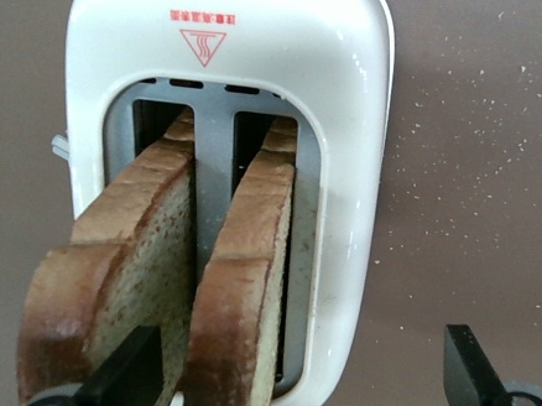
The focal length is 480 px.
Which way to the brown bread slice located at <123, 275> from the tool tip, left or right?
Left
